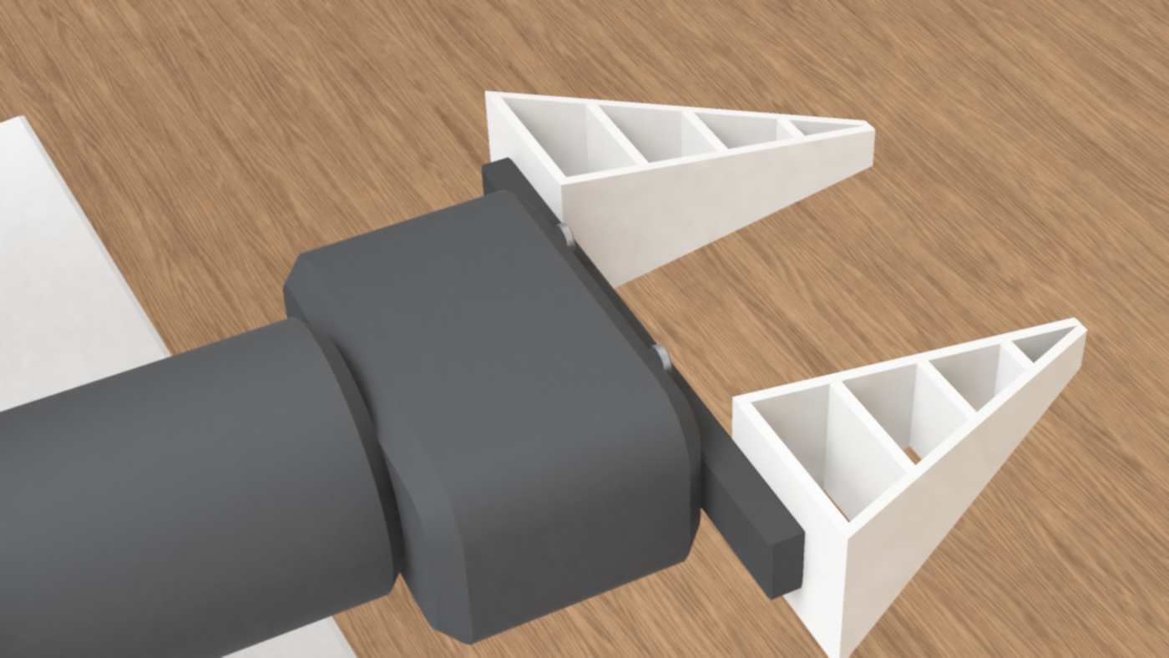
Operator: what is distance between the spot at column 184, row 621 and the spot at column 441, row 346
1: 3.3 cm
2: 5.5 cm
3: 2.0 cm
Robot: 2
Operator: what is distance between the spot at column 370, row 497 and the spot at column 634, row 94
1: 170.7 cm
2: 78.8 cm
3: 36.4 cm
4: 16.8 cm
Robot: 1
Operator: what is distance between the spot at column 487, row 645 and the spot at column 347, row 559
1: 439.4 cm
2: 67.4 cm
3: 235.3 cm
4: 126.0 cm
Robot: 4
Operator: distance from camera to the spot at column 649, row 215?
1: 49.3 cm
2: 16.7 cm
3: 24.0 cm
4: 34.4 cm
Robot: 4
Operator: please estimate depth for the spot at column 184, row 621
1: 6.5 cm
2: 3.2 cm
3: 27.7 cm
4: 13.5 cm
Robot: 3
Operator: What distance is the spot at column 487, row 645 from the camera at?
1: 152.5 cm
2: 39.6 cm
3: 77.7 cm
Robot: 1
Operator: whats closer to the camera the spot at column 347, row 559 or the spot at column 634, row 94
1: the spot at column 347, row 559
2: the spot at column 634, row 94
Robot: 1
Operator: Estimate the distance between the camera and the spot at column 370, row 497.
1: 16.1 cm
2: 28.2 cm
Robot: 2
